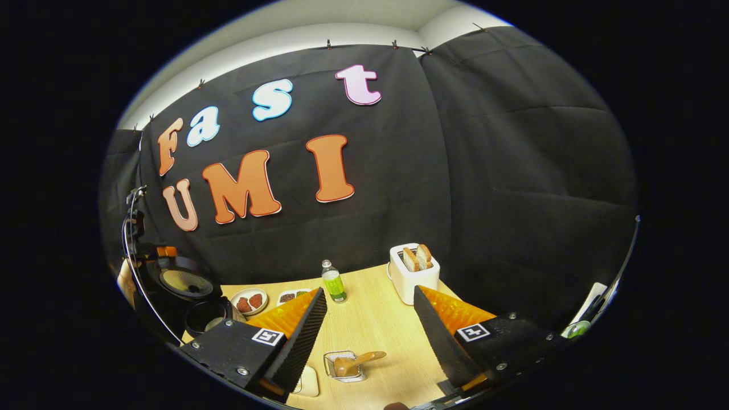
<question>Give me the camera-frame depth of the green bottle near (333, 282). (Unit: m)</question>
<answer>about 0.586 m</answer>
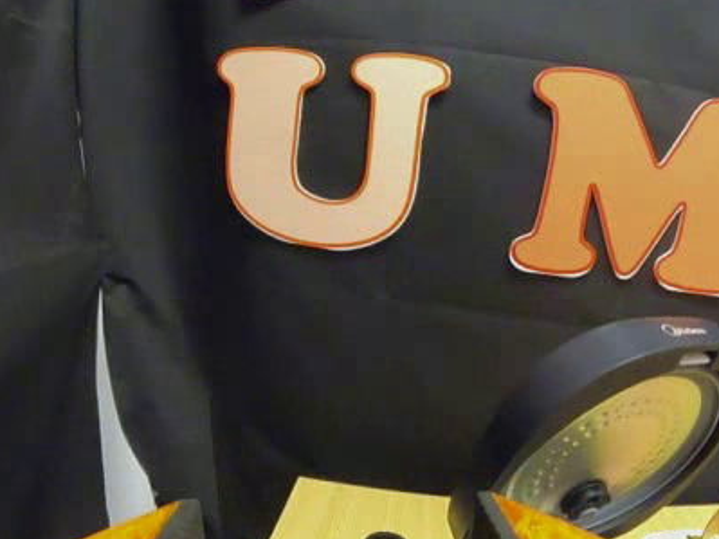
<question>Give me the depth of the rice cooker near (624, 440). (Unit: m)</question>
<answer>about 0.384 m</answer>
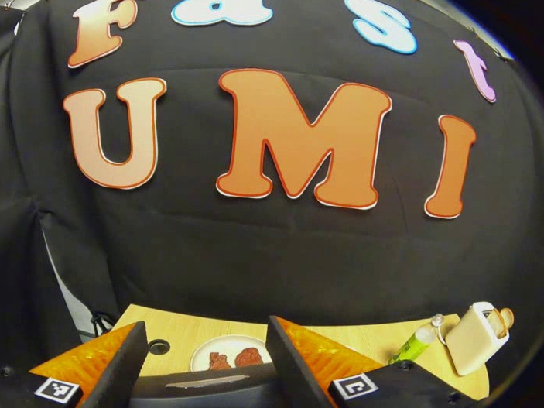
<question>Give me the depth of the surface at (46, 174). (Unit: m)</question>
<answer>about 0.536 m</answer>
